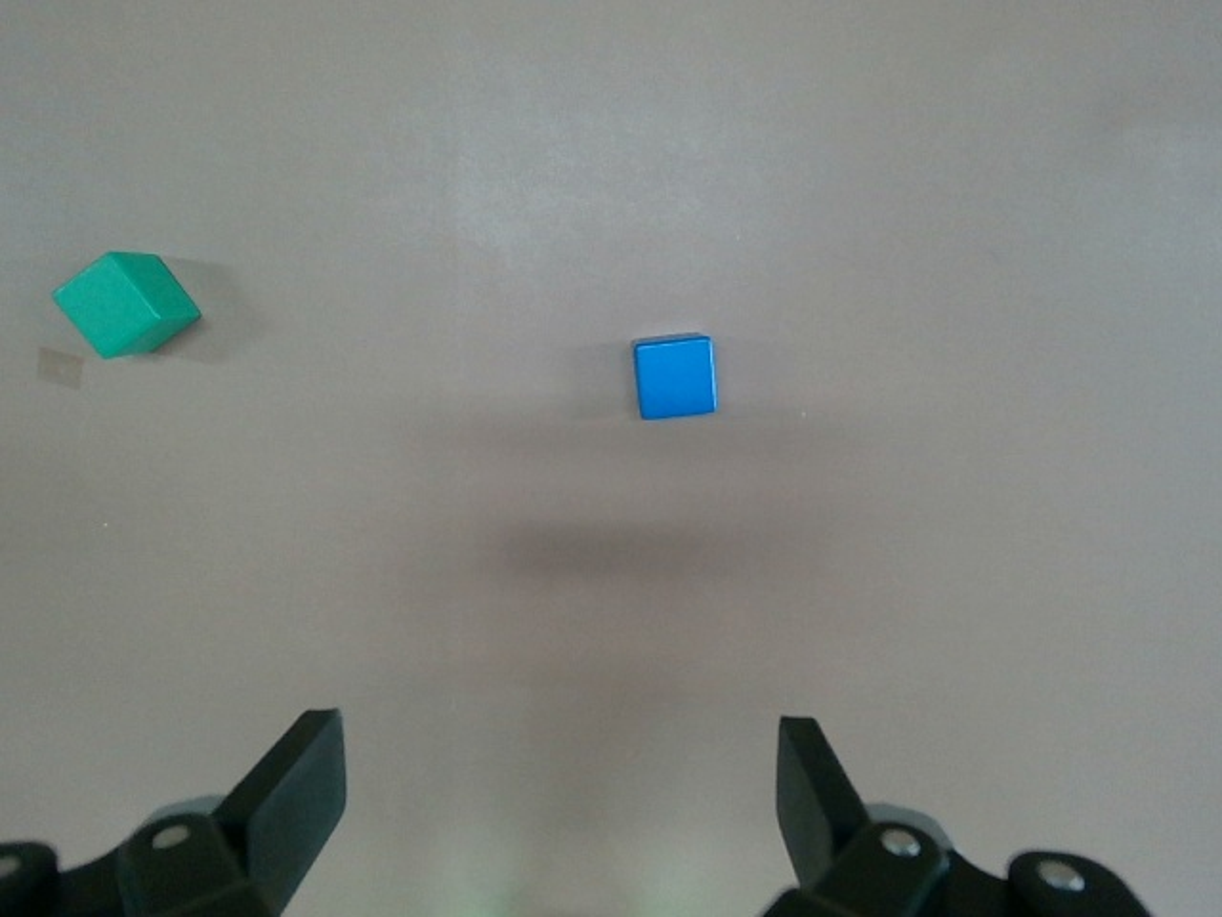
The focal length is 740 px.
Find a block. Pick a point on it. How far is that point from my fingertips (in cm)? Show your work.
Where the fingertips would meet: pixel (567, 730), depth ≈ 16.4 cm
Block: pixel (125, 300), depth ≈ 45.6 cm
Ahead = object depth − fingertip depth = 45.6 − 16.4 = 29.2 cm
Right of the fingertips ≈ -29.5 cm
Down from the fingertips ≈ -16.0 cm
Straight-line distance = √(ahead² + right² + down²) = √(29.2² + (-29.5)² + (-16.0)²) = 44.5 cm
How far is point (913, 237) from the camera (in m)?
0.506
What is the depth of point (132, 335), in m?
0.462
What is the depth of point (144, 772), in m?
0.595
